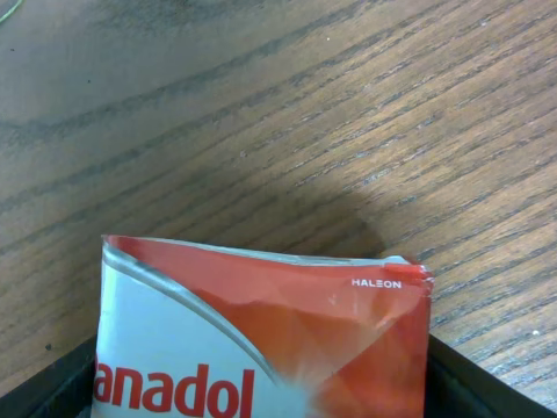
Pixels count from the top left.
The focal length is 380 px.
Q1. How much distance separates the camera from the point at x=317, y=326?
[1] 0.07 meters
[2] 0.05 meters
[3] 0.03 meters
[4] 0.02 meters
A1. 1

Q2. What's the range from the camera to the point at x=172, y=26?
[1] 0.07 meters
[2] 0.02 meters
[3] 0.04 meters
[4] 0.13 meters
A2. 4

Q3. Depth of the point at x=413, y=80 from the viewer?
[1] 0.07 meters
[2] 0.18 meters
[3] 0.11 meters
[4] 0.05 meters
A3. 3

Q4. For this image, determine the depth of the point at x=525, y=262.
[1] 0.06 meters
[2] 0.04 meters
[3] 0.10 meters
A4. 3

